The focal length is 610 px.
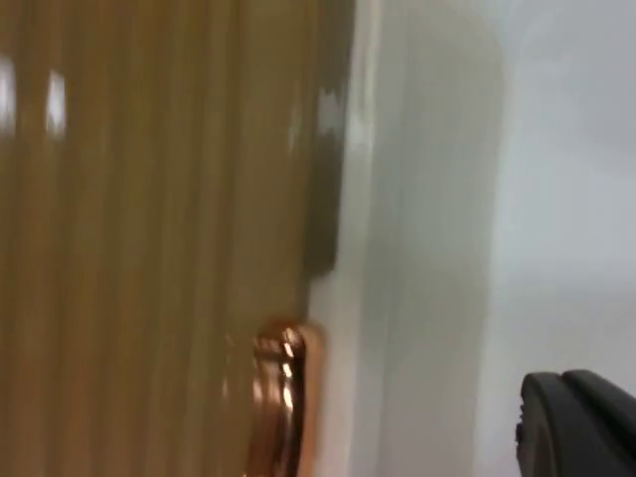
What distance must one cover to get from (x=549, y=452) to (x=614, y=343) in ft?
0.462

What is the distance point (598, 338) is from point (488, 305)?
0.042m

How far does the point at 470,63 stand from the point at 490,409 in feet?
0.464

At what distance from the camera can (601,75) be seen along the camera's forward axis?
0.225 meters

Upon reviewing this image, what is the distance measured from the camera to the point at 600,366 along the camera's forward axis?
0.224m

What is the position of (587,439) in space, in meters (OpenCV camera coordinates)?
(0.039, 0.028, 0.091)

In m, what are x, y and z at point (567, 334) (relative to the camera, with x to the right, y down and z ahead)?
(0.092, 0.032, 0.231)

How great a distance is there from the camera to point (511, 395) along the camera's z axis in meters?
0.243

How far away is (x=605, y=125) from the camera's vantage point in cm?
22.4

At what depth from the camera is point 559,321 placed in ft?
0.762

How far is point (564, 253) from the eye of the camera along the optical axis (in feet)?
0.760

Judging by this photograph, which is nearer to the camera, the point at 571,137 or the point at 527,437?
the point at 527,437

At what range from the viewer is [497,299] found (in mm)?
247

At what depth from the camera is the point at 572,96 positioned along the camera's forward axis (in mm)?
231

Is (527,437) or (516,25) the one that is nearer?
(527,437)

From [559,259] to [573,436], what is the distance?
15.2 centimetres

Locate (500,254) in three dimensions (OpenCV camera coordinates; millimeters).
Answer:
(72, 2, 247)

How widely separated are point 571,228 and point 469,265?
40mm

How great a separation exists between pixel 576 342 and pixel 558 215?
0.048 meters

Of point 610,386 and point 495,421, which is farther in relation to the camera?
point 495,421

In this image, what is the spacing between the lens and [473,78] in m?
0.253
